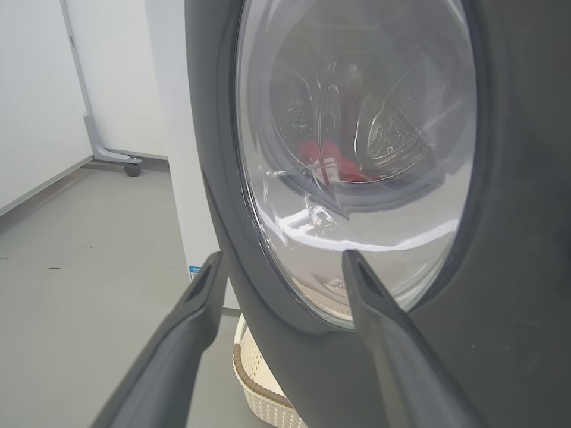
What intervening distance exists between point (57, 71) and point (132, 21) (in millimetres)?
282

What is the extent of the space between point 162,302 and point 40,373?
0.214 meters

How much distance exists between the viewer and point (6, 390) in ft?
1.279

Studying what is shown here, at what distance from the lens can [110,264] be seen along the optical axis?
2.018ft

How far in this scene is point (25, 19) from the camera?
73.9 centimetres

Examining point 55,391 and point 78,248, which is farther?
point 78,248

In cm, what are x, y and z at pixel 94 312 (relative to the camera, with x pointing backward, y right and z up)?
(-52.1, -35.5, -18.4)

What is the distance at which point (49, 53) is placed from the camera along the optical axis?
82.4 centimetres

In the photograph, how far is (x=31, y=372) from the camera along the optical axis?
417mm

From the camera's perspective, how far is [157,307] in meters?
0.565

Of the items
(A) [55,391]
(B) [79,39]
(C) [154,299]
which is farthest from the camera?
(B) [79,39]

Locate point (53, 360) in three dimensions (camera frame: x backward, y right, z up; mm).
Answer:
(-440, -376, -237)

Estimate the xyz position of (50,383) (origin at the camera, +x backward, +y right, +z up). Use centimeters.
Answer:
(-41.4, -36.1, -26.1)

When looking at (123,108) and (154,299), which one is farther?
(123,108)

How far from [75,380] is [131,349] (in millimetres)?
89

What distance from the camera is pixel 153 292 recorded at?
0.587 m

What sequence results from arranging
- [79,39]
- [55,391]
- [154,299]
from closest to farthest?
[55,391], [154,299], [79,39]

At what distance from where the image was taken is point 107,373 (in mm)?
447

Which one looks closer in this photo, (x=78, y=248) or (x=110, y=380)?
(x=110, y=380)

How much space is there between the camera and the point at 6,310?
18.97 inches

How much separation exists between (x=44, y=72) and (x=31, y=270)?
61.7cm

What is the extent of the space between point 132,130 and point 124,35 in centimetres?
28.1

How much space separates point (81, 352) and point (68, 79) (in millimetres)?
863
